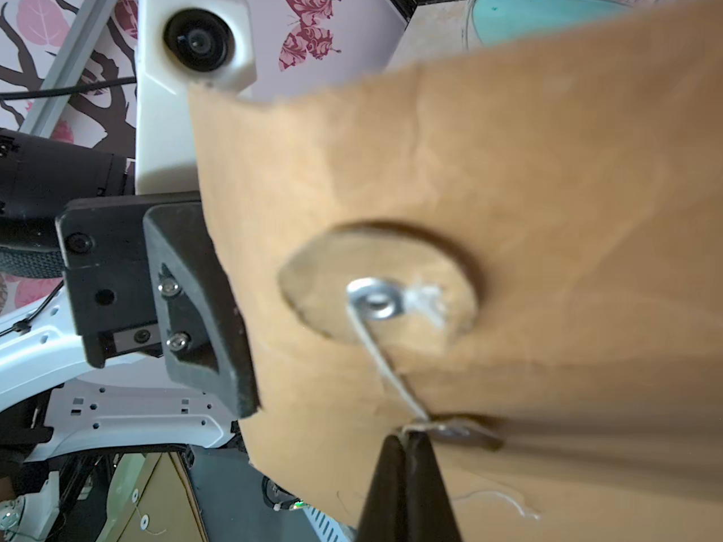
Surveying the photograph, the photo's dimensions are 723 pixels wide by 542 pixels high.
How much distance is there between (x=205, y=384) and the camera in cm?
14.4

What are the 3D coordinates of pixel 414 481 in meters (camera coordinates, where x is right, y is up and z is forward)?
(0.011, -0.038, 0.078)

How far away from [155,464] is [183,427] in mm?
529

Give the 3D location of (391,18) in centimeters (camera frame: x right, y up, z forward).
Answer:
(7.1, 54.5, 83.4)

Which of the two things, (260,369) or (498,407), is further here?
(260,369)

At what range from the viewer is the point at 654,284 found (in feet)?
0.14

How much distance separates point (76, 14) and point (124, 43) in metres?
0.06

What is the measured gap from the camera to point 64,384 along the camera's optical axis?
1.432 feet

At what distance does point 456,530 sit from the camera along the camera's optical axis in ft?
0.22

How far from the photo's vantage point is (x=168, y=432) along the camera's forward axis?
495 millimetres

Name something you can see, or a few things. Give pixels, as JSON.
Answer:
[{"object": "disc", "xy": [320, 287]}, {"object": "string", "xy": [384, 363]}]

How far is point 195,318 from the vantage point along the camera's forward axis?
0.15 metres

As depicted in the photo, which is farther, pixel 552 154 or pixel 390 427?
pixel 390 427

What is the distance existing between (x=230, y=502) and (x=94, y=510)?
61.8 cm

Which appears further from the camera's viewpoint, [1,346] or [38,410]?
[38,410]

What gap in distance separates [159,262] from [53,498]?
1.46 metres

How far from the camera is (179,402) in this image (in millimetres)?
503

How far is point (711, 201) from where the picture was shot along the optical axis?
0.04m
